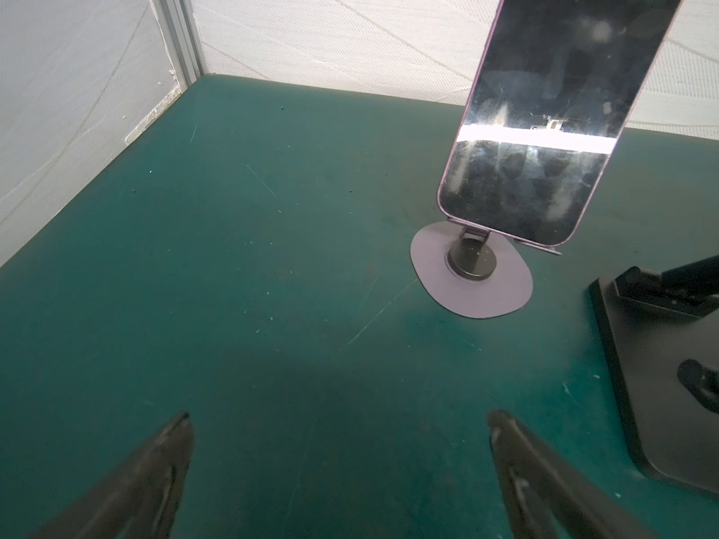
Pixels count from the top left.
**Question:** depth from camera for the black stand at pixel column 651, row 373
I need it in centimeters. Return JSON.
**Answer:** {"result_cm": 18.3}

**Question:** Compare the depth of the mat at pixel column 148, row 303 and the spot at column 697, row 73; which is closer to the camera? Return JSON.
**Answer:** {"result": "mat at pixel column 148, row 303"}

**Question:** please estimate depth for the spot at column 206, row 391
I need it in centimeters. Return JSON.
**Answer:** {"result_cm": 16.3}

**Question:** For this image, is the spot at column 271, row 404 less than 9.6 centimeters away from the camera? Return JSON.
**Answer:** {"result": false}

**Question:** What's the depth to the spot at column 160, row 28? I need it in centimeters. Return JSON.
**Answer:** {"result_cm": 33.6}

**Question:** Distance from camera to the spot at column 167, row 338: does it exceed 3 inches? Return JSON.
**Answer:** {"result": true}

